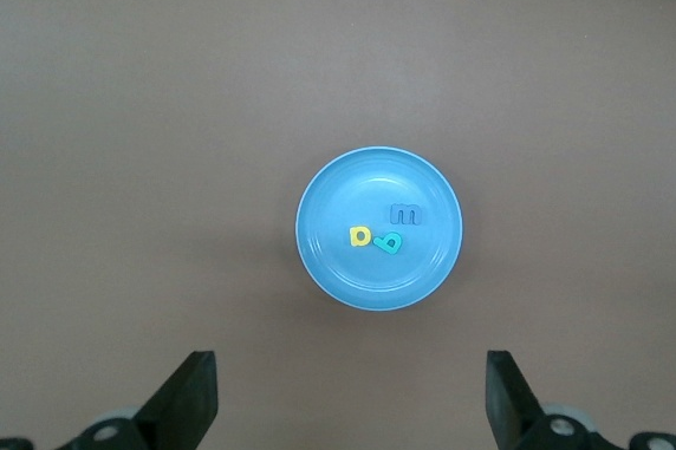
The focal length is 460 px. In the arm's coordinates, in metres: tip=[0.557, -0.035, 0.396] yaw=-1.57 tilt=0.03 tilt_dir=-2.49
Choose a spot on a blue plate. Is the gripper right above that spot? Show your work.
Blue plate: at (379, 217)
Going straight down, the gripper lands at: (368, 203)
Error right in the image ≈ 0.014 m
Error up in the image ≈ -0.018 m
Image right, in the arm's axes = (cos(yaw), sin(yaw)) = (cos(-1.57), sin(-1.57)) = (0.001, -1.000)
Image up, in the arm's axes = (-sin(yaw), cos(yaw)) = (1.000, 0.001)
Move = error right × image right + error up × image up = 0.014 × (0.001, -1.000) + (-0.018) × (1.000, 0.001) = (-0.018, -0.014) m
Target = tip + move = (0.557, -0.035) + (-0.018, -0.014) = (0.539, -0.049) m
Distance to move = √((-0.018)² + (-0.014)²) = 0.023 m
Lined up (within 0.02 m)? 0.023 ≥ 0.02, so no
